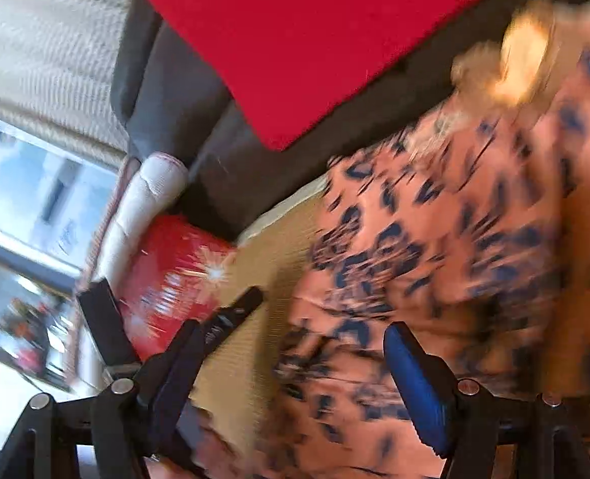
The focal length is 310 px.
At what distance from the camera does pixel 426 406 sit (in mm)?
72

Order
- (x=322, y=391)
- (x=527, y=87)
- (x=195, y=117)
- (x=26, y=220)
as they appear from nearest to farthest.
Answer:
(x=527, y=87), (x=322, y=391), (x=195, y=117), (x=26, y=220)

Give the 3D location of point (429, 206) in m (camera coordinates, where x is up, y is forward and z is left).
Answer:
(0.021, 0.180, -0.084)

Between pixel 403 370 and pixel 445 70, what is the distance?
0.296m

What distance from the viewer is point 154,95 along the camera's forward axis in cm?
52.1

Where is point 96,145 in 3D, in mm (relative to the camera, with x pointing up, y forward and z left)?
(376, 1009, 790)

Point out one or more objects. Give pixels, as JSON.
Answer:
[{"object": "window", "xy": [23, 187]}]

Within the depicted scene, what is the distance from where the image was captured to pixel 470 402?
0.210 feet

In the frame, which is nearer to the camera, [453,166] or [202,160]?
[453,166]

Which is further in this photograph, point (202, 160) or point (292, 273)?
point (202, 160)

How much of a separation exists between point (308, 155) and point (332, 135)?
0.163 ft

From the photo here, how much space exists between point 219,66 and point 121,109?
443 millimetres

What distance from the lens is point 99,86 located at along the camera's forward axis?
2.580ft

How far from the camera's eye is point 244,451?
0.241m

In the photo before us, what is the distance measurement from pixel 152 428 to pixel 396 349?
81mm

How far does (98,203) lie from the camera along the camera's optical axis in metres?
1.019

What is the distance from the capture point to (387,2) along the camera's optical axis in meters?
0.225

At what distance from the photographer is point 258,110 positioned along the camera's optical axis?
37.8 cm
